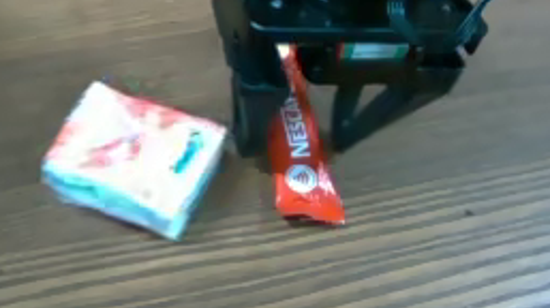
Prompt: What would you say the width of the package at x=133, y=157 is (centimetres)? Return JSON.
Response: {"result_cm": 7.2}

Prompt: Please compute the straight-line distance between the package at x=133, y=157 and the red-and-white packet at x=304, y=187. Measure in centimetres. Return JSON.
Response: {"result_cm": 8.3}

